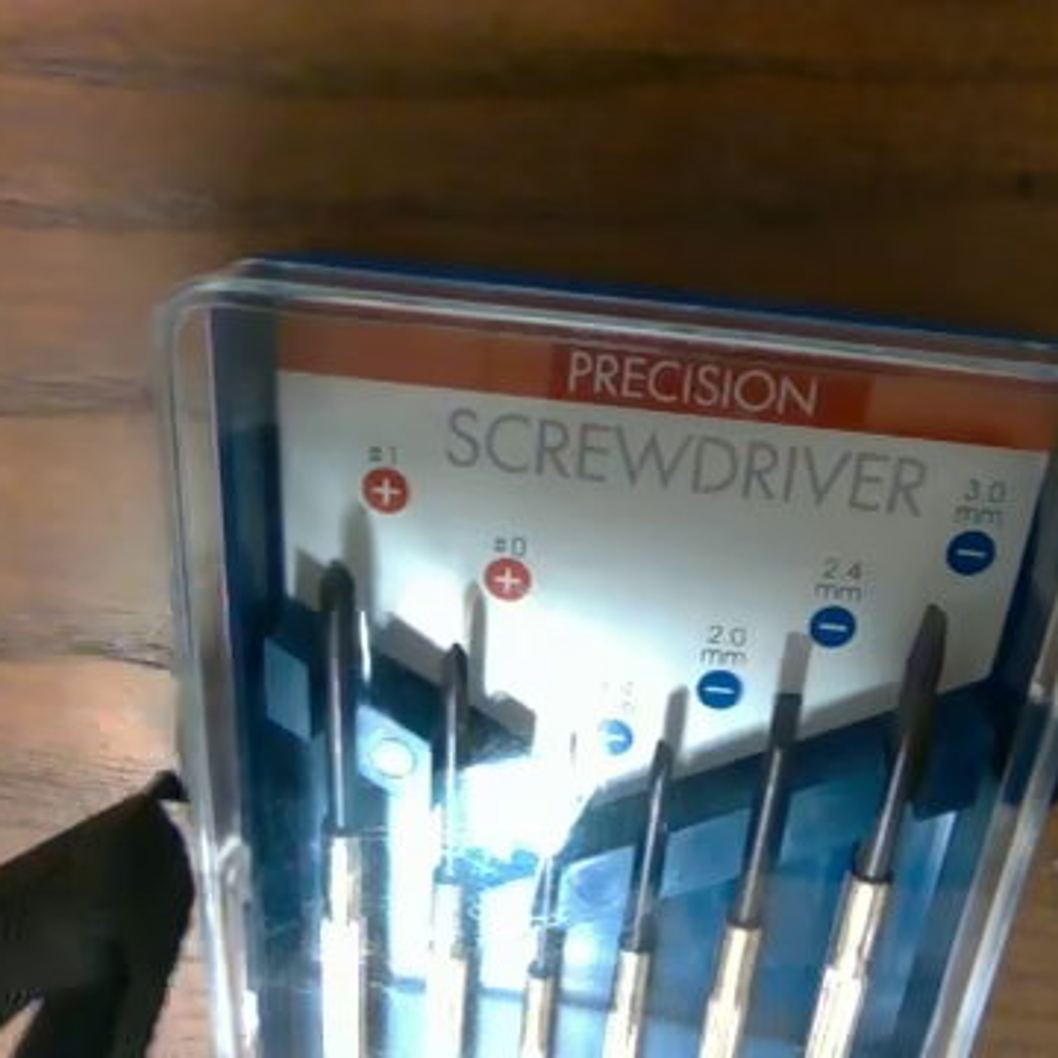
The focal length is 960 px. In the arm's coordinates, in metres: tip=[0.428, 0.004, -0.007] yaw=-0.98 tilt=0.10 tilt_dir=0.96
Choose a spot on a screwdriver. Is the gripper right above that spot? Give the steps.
Screwdriver: pixel (865, 886)
Going straight down, the gripper lands at: (630, 874)
Offset right in the image ≈ 0.023 m
Offset up in the image ≈ 0.000 m
Image right, in the arm's axes = (cos(yaw), sin(yaw)) = (cos(-0.98), sin(-0.98)) = (0.557, -0.830)
Image up, in the arm's axes = (-sin(yaw), cos(yaw)) = (0.830, 0.557)
Move = offset right × image right + offset up × image up = 0.023 × (0.557, -0.830) + 0.000 × (0.830, 0.557) = (0.013, -0.019) m
New position = tip + move = (0.428, 0.004) + (0.013, -0.019) = (0.441, -0.015) m
Distance to move = √(0.013² + (-0.019)²) = 0.023 m
Lined up (within 0.02 m)? 0.023 ≥ 0.02, so no
